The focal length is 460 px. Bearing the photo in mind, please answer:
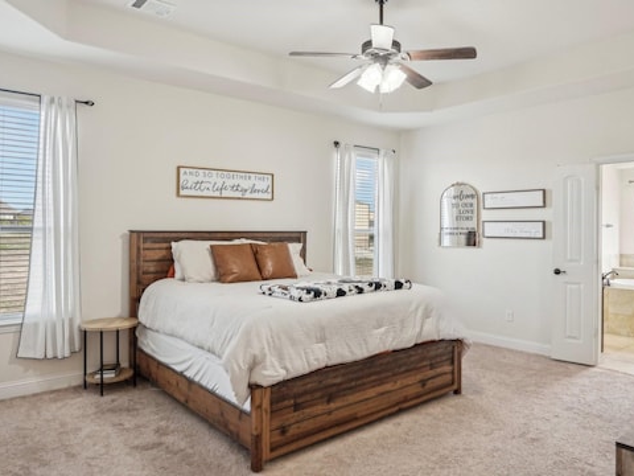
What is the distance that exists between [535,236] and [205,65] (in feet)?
12.0

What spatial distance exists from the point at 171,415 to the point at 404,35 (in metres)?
3.42

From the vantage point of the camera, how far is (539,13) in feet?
11.0

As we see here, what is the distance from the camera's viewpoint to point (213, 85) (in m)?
4.32

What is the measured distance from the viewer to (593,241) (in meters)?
4.34

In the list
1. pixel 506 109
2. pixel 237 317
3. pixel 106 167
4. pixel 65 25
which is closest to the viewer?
pixel 237 317

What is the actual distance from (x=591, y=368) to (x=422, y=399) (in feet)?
6.79

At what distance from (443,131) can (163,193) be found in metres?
3.41

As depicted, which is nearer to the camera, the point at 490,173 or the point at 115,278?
the point at 115,278

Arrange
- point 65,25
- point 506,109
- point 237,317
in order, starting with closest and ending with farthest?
1. point 237,317
2. point 65,25
3. point 506,109

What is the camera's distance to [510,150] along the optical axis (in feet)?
16.5

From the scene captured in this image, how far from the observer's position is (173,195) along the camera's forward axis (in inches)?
172

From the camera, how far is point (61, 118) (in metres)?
3.76

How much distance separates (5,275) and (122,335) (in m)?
1.00

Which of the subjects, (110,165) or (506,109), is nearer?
(110,165)

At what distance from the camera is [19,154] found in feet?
11.9

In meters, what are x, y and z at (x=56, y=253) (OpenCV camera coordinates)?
(-2.03, 0.12, 3.71)

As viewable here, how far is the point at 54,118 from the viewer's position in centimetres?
373

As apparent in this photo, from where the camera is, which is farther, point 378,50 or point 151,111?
point 151,111

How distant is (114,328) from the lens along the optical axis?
3.67 meters

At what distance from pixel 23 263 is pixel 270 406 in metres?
2.42

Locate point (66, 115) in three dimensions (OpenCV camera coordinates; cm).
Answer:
(-199, -97, 378)

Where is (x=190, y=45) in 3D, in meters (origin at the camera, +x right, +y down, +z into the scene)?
(-1.04, -1.60, 3.90)
